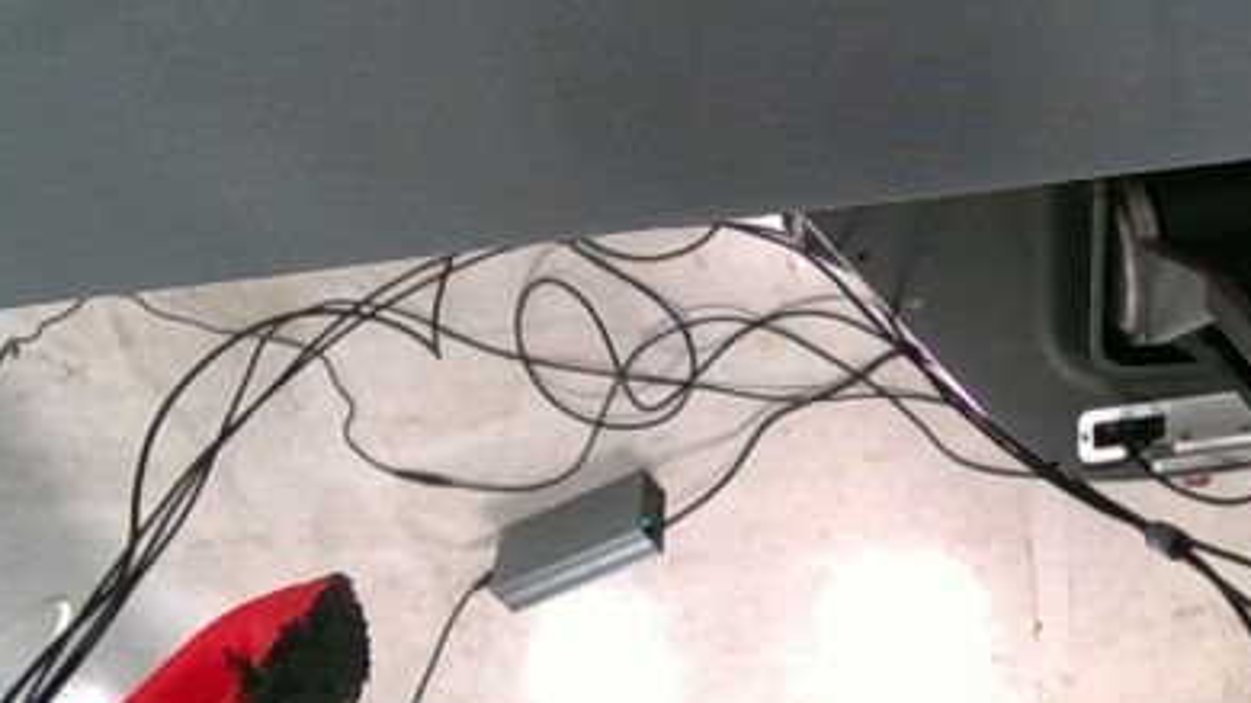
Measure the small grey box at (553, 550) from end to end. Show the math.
Real size ≈ 21.4 cm
Opposite edges: (495, 575), (661, 505)
Size in pixels = √((661 - 495)² + (575 - 505)²) = 180 px
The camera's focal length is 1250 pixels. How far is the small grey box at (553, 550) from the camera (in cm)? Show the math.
Distance = focal length · real size / size in pixels = 1250 · 21.4 / 180 = 148.6 cm
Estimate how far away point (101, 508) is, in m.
1.45
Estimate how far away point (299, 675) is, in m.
0.09
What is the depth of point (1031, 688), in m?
1.73
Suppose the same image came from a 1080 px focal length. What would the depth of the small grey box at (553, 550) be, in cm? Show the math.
Distance = focal length · real size / size in pixels = 1080 · 21.4 / 180 = 128.4 cm
